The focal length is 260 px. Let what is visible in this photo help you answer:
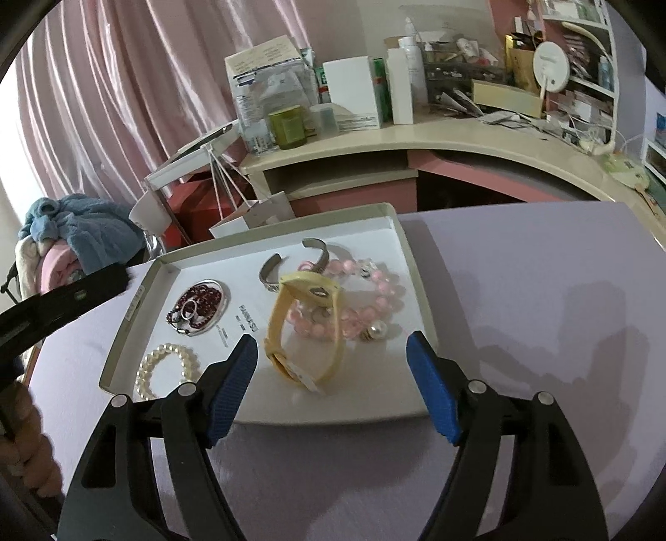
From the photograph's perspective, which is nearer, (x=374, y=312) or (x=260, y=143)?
(x=374, y=312)

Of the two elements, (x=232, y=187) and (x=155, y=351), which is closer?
(x=155, y=351)

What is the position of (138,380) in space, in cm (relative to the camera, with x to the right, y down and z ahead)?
(-18.5, 10.5, 17.6)

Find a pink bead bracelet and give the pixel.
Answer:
(366, 291)

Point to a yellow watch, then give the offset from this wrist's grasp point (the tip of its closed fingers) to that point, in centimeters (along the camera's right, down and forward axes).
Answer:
(304, 329), offset (-2.2, 0.7, 5.7)

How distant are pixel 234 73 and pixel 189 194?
36.0 centimetres

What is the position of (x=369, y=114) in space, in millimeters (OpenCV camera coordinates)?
(86, -367, 520)

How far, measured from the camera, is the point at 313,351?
178mm

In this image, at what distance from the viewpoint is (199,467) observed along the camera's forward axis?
0.042 metres

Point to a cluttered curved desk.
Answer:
(416, 133)

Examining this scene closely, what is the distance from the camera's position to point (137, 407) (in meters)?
0.062

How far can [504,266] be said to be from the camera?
0.617ft

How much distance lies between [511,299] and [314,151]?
1.541 feet

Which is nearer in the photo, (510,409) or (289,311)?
(510,409)

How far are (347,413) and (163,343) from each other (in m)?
0.184

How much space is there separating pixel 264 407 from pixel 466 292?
172 mm

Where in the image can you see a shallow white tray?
(416, 266)

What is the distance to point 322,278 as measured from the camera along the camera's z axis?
174 millimetres

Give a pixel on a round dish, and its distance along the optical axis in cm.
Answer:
(196, 306), 22.6 cm

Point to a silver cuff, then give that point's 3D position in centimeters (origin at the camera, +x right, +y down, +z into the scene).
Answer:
[291, 260], at (-3.9, -1.0, 24.9)

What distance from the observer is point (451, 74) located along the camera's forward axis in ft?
1.797

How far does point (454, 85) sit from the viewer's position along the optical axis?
0.564 m

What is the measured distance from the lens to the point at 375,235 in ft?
0.804
